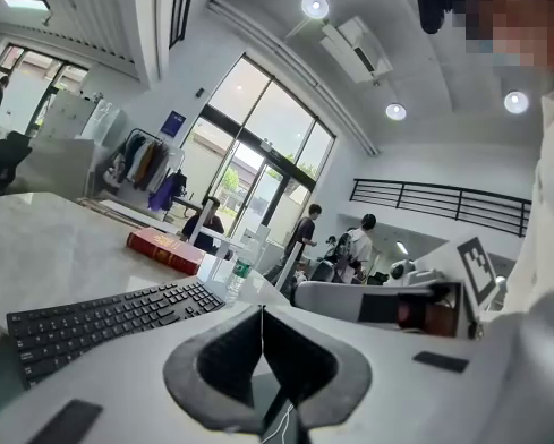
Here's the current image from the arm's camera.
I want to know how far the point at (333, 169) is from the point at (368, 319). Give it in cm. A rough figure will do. About 489 centimeters
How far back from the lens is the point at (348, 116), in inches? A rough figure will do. About 150 inches
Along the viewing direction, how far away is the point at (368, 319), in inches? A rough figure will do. About 4 inches
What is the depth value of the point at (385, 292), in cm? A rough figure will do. About 11 centimeters
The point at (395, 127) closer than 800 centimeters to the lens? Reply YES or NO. YES
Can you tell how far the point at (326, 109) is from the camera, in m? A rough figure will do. About 3.99 meters
